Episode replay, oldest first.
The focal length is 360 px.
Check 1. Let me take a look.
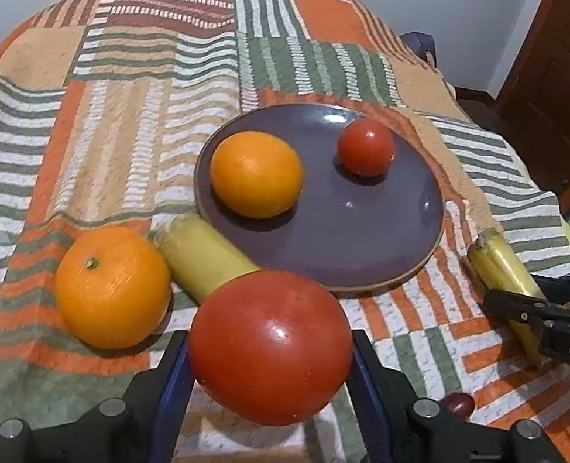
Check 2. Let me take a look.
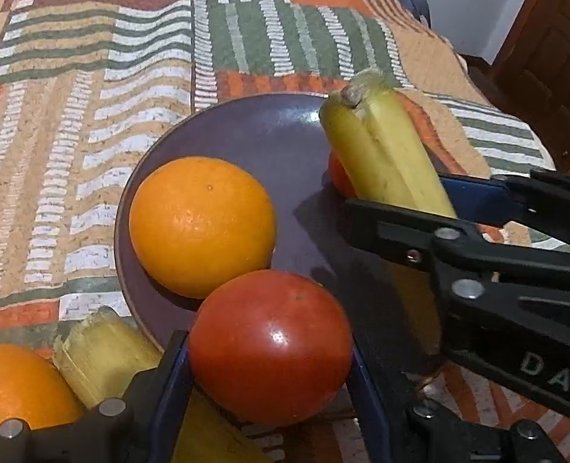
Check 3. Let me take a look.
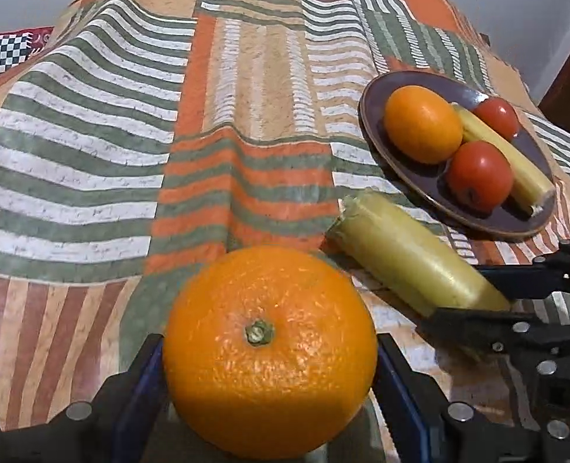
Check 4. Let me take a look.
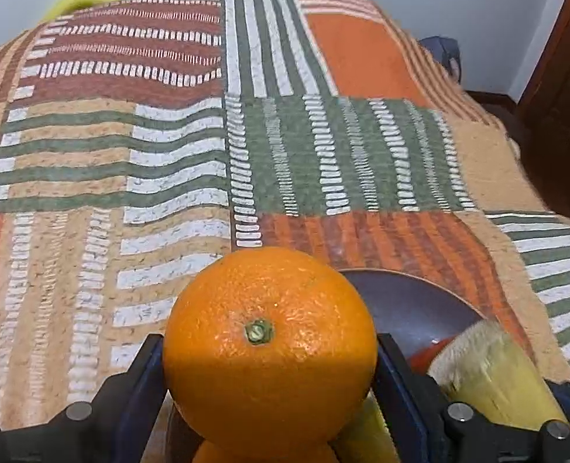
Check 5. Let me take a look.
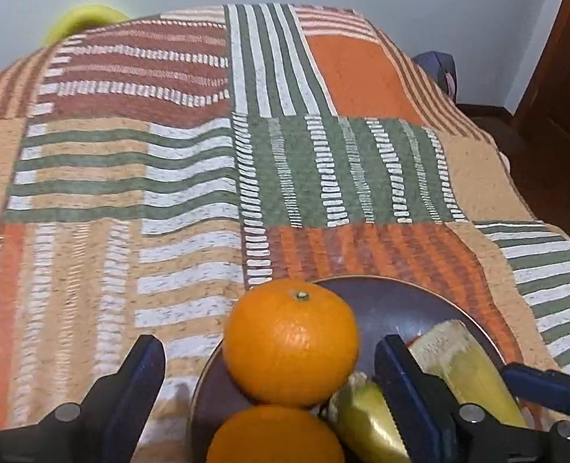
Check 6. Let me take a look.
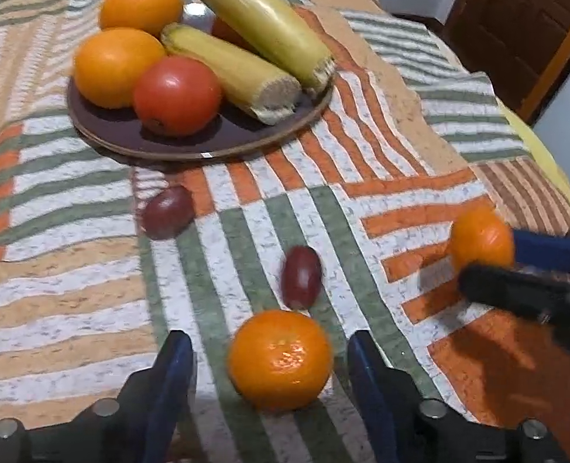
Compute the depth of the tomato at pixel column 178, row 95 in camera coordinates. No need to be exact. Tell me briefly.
The depth is 17 cm.
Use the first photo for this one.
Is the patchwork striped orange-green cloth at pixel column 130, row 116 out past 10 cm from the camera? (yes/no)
yes
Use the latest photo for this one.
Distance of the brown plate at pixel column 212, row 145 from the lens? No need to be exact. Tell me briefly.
20 cm.
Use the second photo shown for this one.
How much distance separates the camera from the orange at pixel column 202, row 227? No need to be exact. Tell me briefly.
13 cm, roughly.
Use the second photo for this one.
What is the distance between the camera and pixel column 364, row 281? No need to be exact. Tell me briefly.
It's 18 cm away.
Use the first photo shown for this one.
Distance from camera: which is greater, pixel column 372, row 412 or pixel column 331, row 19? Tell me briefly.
Pixel column 331, row 19 is further away.
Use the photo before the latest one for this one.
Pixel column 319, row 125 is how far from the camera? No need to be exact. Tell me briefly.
Looks like 33 cm.
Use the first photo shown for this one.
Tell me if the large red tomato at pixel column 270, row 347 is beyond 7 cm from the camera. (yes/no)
yes
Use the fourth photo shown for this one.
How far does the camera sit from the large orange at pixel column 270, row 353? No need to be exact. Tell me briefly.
That's 8 cm.
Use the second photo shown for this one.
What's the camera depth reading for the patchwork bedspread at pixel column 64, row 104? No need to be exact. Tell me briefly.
Approximately 21 cm.
